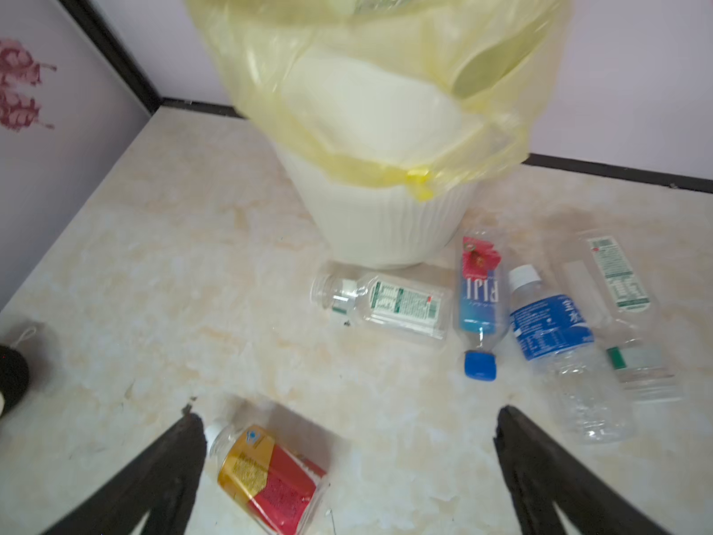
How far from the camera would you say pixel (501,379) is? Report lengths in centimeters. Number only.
34.0
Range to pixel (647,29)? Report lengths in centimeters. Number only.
32.3
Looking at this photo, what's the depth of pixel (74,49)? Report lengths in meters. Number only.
0.508
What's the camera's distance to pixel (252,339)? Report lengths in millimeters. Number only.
393
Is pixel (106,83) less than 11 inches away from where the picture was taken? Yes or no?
No.
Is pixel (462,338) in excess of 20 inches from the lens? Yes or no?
No.
